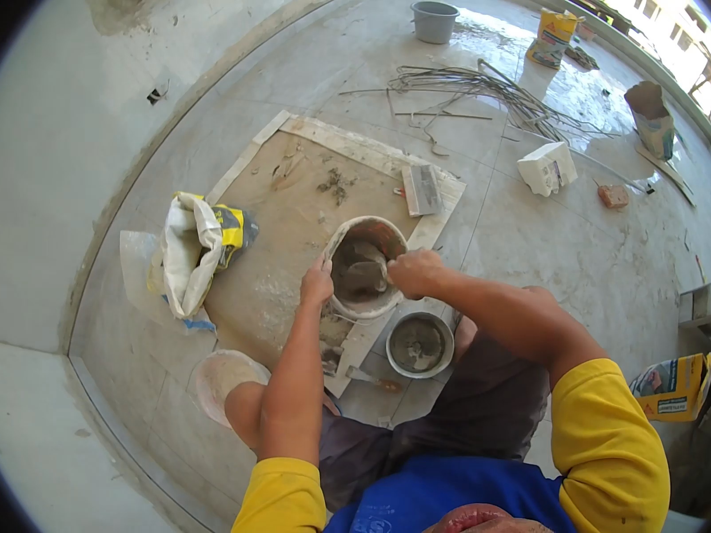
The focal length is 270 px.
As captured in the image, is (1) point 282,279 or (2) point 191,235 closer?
(2) point 191,235

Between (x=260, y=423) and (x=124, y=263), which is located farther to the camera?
(x=124, y=263)

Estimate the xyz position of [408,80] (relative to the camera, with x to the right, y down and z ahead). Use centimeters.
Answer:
(24.5, -90.2, 107.8)

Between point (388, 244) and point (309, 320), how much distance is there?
1.180ft

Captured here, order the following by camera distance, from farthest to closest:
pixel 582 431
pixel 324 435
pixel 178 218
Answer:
pixel 178 218, pixel 324 435, pixel 582 431

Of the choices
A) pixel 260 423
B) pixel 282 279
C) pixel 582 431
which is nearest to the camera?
pixel 582 431

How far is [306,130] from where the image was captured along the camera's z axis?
98.6 centimetres

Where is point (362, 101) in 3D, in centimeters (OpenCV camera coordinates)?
(2.2, -74.7, 107.8)

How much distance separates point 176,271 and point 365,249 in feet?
1.68

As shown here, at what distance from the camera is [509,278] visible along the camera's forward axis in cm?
80.4

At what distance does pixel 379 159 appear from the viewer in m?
0.92

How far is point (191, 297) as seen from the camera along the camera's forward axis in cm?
56.7

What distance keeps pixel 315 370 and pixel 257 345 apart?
50.0 centimetres

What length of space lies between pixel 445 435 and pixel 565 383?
0.26 metres

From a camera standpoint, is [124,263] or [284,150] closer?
[124,263]

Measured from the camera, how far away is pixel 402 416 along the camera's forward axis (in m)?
0.72

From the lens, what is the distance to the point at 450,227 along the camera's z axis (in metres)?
0.86

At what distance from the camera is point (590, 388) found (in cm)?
16.9

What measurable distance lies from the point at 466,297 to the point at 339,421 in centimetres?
31.7

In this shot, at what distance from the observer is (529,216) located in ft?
2.78

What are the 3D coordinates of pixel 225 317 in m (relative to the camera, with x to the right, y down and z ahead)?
(-0.432, 0.169, 0.826)

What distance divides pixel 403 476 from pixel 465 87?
1.49m

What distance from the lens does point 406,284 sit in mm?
417
